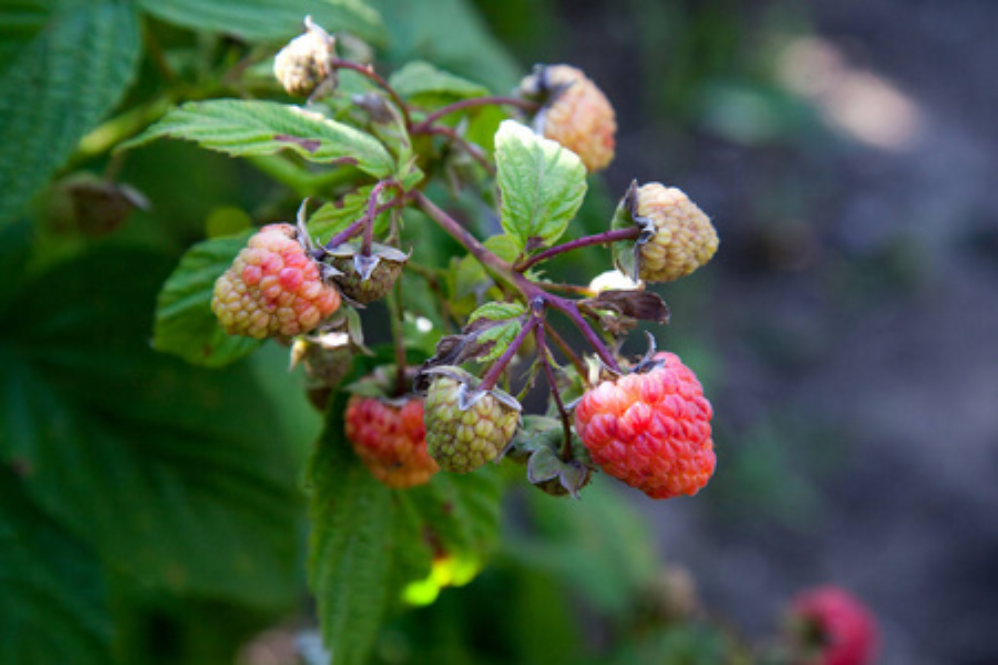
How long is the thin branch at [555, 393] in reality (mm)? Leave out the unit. 19
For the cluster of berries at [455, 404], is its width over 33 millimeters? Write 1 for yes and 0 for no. 1
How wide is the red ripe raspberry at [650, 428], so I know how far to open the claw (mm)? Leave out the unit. 20
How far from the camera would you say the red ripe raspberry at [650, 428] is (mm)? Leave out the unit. 215
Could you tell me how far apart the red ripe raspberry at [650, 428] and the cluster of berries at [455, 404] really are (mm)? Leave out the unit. 27
